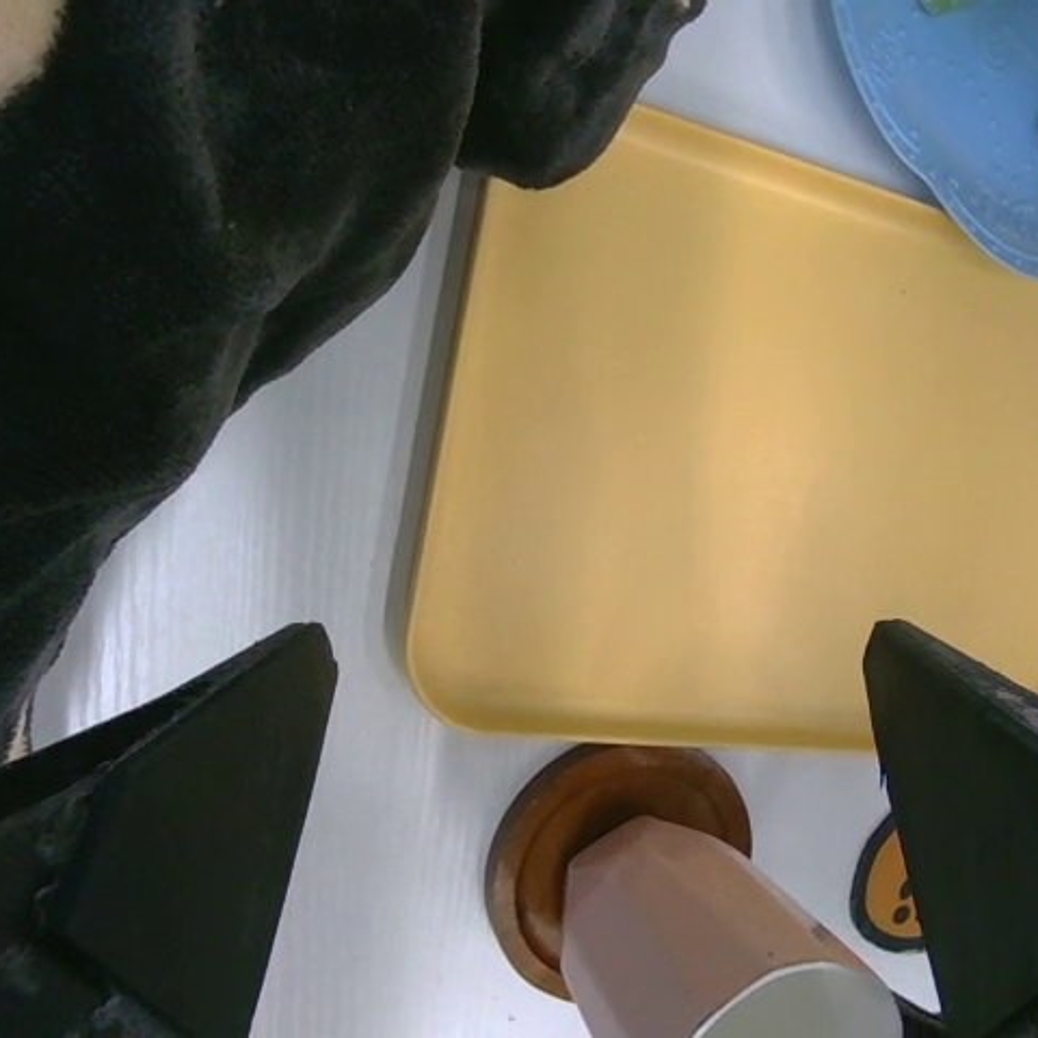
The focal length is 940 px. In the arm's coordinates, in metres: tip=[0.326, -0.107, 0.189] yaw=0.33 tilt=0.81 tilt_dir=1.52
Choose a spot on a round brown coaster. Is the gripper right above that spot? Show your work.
Round brown coaster: at (604, 788)
Going straight down, the gripper lands at: (408, 507)
Offset right in the image: about 0.069 m
Offset up in the image: about -0.110 m
Image right, in the arm's axes = (cos(yaw), sin(yaw)) = (cos(0.33), sin(0.33)) = (0.946, 0.324)
Image up, in the arm's axes = (-sin(yaw), cos(yaw)) = (-0.324, 0.946)
Move = offset right * image right + offset up * image up = 0.069 * (0.946, 0.324) + (-0.110) * (-0.324, 0.946) = (0.101, -0.082) m
Target = tip + move = (0.326, -0.107) + (0.101, -0.082) = (0.427, -0.189) m
Distance to move = sqrt(0.101^2 + (-0.082)^2) = 0.130 m
Lined up (within 0.02 m)? 0.130 >= 0.02, so no
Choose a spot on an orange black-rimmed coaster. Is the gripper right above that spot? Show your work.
Orange black-rimmed coaster: at (883, 913)
Going straight down, the gripper lands at: (408, 507)
Offset right in the image: about 0.211 m
Offset up in the image: about -0.201 m
Image right, in the arm's axes = (cos(yaw), sin(yaw)) = (cos(0.33), sin(0.33)) = (0.946, 0.324)
Image up, in the arm's axes = (-sin(yaw), cos(yaw)) = (-0.324, 0.946)
Move = offset right * image right + offset up * image up = 0.211 * (0.946, 0.324) + (-0.201) * (-0.324, 0.946) = (0.265, -0.122) m
Target = tip + move = (0.326, -0.107) + (0.265, -0.122) = (0.591, -0.229) m
Distance to move = sqrt(0.265^2 + (-0.122)^2) = 0.292 m
Lined up (within 0.02 m)? 0.292 >= 0.02, so no
